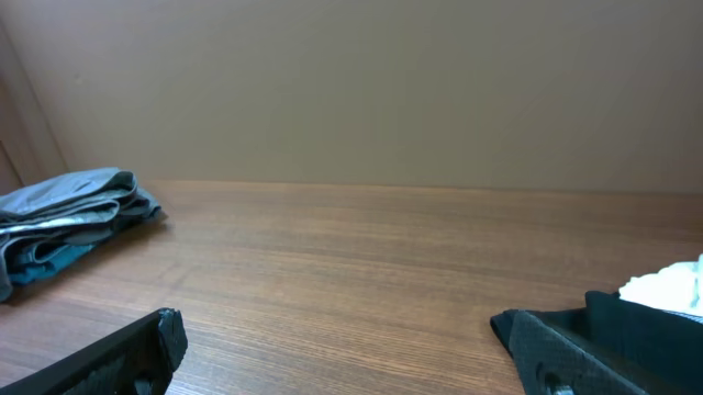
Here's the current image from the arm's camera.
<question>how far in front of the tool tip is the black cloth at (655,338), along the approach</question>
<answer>Approximately 132 millimetres</answer>
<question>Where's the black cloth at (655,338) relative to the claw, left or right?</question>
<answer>Right</answer>
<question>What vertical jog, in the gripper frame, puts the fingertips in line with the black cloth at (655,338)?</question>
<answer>Down 141 millimetres</answer>
